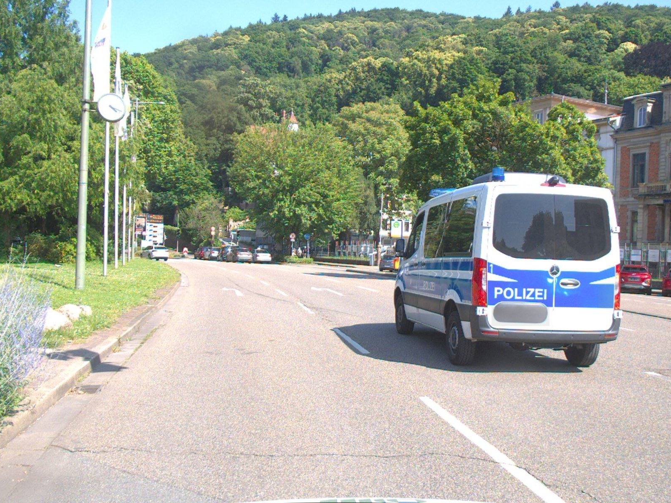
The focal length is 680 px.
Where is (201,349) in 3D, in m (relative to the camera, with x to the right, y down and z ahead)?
(-1.99, 1.39, 10.08)

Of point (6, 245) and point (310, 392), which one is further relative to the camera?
point (6, 245)

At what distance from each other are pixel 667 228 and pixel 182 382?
45378 millimetres

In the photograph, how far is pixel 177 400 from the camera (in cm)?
671

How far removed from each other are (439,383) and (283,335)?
4.64 metres

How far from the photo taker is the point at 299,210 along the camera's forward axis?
6791 cm

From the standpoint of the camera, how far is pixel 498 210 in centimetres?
808

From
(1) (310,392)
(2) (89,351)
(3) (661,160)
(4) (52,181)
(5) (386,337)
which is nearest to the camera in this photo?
(1) (310,392)

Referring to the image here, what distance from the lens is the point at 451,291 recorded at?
9440mm

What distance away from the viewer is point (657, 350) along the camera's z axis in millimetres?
11136

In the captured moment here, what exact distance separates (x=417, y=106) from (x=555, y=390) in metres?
28.7

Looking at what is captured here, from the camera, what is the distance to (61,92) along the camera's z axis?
111 ft

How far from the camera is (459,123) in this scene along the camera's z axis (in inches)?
1323

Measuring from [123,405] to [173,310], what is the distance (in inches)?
396

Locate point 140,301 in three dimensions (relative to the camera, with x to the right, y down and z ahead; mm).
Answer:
(-4628, 1118, 16073)

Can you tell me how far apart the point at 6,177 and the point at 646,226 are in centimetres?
4064

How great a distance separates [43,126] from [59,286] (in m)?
17.8

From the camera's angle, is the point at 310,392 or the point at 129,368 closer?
the point at 310,392

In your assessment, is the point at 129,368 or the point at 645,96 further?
the point at 645,96

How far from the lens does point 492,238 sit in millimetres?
8060

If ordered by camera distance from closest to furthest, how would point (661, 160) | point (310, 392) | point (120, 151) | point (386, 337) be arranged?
point (310, 392) → point (386, 337) → point (120, 151) → point (661, 160)

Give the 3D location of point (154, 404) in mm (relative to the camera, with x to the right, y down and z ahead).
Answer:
(-1705, 1379, 6413)

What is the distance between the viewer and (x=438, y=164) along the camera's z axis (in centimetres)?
3374
